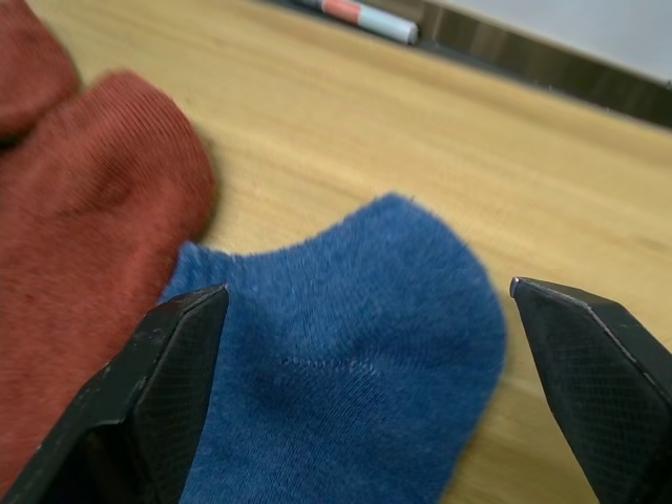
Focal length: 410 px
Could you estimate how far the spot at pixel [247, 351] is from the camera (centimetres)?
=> 10.6cm
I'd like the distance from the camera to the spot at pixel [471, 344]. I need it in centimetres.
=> 10.6cm
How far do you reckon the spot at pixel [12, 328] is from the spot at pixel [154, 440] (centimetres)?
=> 7.7cm
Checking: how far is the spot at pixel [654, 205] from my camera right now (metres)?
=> 0.136m
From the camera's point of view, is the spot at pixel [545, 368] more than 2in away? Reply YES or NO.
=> YES
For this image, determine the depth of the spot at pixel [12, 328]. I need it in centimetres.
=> 11.0cm
